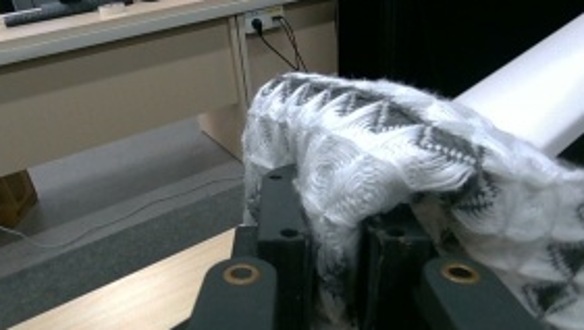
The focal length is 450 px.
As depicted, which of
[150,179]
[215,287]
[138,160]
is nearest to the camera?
[215,287]

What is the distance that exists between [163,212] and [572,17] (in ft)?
4.97

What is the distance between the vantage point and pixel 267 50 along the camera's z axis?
1815 mm

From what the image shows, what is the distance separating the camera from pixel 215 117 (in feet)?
7.20

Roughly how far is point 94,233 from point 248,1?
41.69 inches

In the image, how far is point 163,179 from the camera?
2.04m

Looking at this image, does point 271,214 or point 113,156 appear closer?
point 271,214

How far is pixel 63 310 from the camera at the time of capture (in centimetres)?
49.8

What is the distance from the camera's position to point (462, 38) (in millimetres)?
1460

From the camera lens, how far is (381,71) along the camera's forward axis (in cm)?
170.4

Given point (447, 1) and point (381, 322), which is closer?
point (381, 322)

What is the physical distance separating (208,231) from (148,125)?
462mm

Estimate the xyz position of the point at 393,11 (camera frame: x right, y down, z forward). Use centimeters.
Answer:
(34.9, -52.7, 155.6)

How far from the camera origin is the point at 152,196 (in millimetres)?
1927

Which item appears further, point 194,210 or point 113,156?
point 113,156

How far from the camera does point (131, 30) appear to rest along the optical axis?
1491 millimetres

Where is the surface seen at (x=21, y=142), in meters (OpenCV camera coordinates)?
(-0.892, -0.075, 1.470)

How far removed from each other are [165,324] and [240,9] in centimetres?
141.3

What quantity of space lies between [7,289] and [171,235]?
0.56m

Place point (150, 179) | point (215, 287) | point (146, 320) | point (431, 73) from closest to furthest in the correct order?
point (215, 287) < point (146, 320) < point (431, 73) < point (150, 179)

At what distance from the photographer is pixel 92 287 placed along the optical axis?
1.46m

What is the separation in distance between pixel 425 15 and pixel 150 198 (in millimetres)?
1294

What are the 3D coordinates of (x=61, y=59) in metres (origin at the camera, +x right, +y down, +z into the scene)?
(-0.735, -0.338, 1.425)
